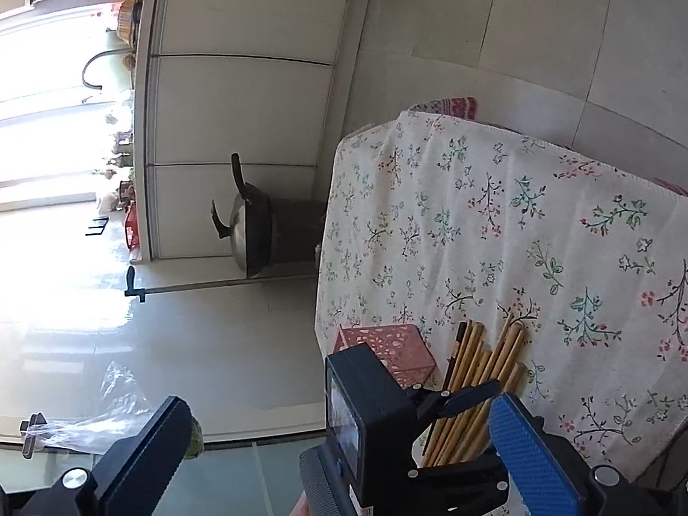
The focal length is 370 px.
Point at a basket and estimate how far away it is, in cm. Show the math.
Pixel: (395, 352)
Opposite edges: (349, 326), (435, 369)
Apparent size = sqrt((435 - 349)^2 + (369 - 326)^2) = 96 px
Physical size ≈ 11.2 cm
Depth = focal length * physical size / apparent size = 370 * 11.2 / 96 = 43.2 cm
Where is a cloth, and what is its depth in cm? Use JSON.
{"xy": [559, 236], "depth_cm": 24.6}
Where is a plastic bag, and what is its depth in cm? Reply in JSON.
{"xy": [107, 410], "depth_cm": 57.3}
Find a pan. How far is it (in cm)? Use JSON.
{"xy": [251, 229], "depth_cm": 111.2}
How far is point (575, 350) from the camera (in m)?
0.236
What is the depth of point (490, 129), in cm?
31.7
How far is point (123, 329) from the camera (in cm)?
104.0
